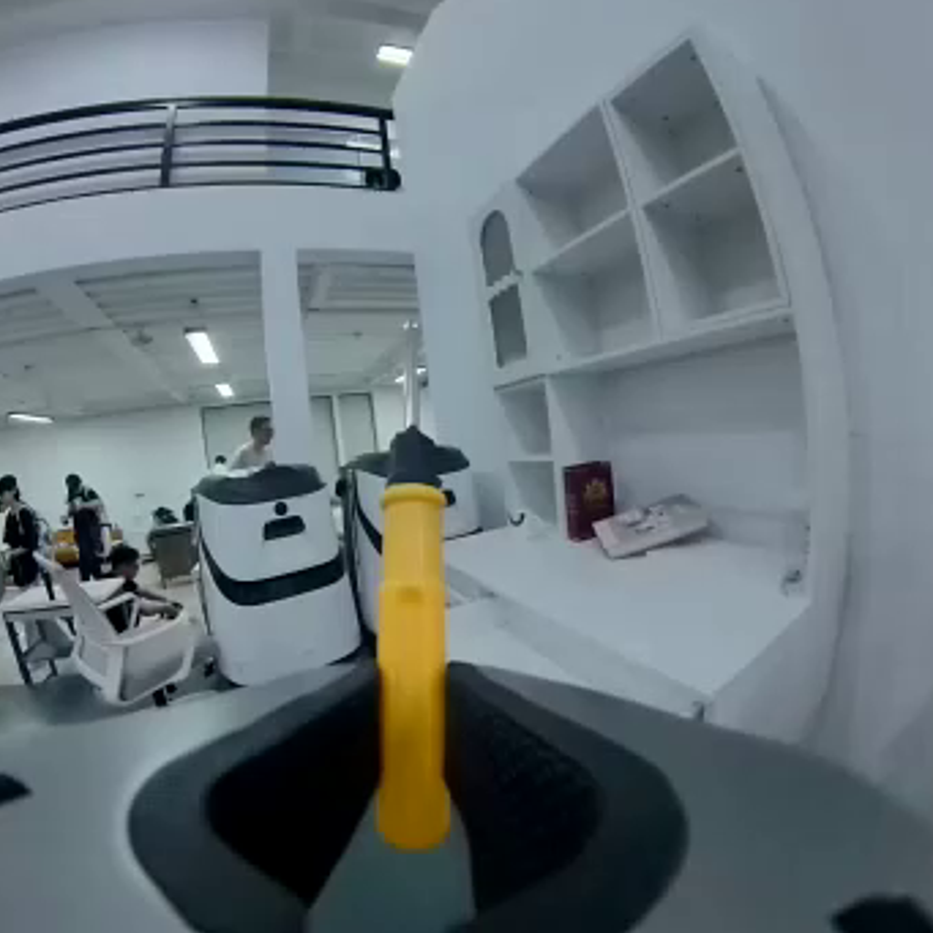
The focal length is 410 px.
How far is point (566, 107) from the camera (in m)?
1.13
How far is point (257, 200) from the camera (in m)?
2.22
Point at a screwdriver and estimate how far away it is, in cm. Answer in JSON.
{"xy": [410, 609], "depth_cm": 10.6}
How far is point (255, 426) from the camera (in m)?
3.47
